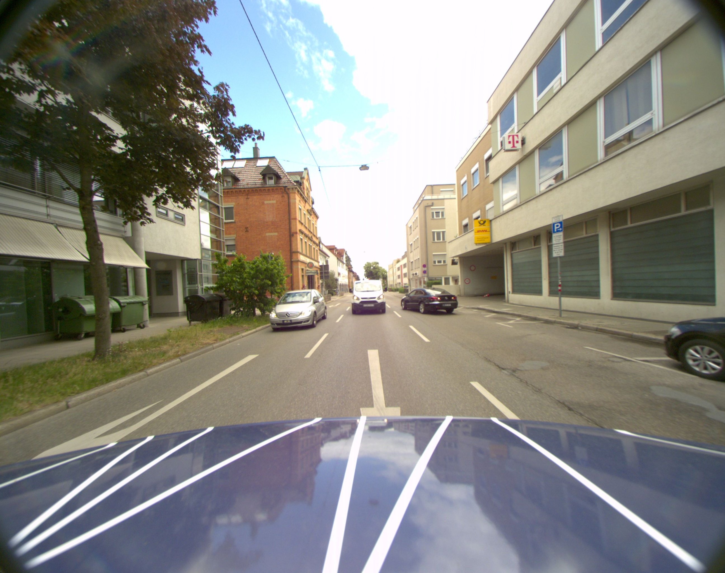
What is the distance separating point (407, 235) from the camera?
4349 cm

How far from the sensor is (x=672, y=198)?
7.83 m

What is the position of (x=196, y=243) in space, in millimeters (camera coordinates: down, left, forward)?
(-2935, 10677, 16268)

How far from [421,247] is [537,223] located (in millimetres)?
19949

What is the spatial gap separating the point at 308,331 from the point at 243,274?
4.94 metres

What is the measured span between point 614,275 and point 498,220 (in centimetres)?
759

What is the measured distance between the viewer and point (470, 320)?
11.9 meters

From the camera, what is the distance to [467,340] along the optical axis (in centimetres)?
745

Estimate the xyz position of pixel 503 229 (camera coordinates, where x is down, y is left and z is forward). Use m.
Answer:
(-3.72, -8.60, 15.73)

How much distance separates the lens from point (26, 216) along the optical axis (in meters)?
8.08

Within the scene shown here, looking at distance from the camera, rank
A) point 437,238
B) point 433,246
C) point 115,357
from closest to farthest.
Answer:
point 115,357 → point 433,246 → point 437,238

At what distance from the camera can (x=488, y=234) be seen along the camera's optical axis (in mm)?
17011

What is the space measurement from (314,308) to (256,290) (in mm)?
3277

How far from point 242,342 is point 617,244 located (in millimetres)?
14332

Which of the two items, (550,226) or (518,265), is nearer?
(550,226)

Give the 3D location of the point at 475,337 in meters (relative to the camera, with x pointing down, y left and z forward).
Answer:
(1.50, -3.53, 8.04)

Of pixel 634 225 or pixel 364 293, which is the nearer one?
pixel 634 225

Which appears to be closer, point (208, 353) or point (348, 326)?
point (208, 353)

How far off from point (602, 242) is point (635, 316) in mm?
3046

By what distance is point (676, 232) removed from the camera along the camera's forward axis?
777 cm

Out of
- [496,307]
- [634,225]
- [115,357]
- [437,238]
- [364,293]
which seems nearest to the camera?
[115,357]

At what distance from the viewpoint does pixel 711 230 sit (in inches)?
275

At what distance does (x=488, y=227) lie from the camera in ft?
55.7
